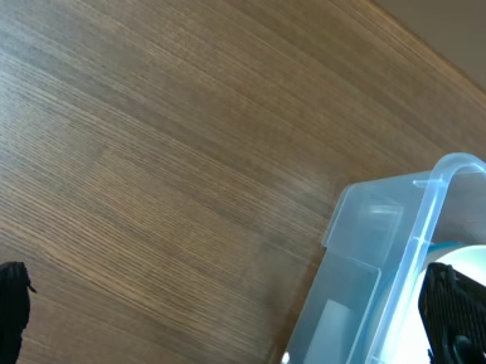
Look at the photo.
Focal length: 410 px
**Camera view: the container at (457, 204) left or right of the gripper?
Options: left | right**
right

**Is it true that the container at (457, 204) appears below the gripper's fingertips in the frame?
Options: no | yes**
no

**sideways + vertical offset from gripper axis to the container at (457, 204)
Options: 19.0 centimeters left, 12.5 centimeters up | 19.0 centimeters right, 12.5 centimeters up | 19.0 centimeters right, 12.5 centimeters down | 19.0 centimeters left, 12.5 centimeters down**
19.0 centimeters right, 12.5 centimeters down

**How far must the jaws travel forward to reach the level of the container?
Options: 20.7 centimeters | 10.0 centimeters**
20.7 centimeters

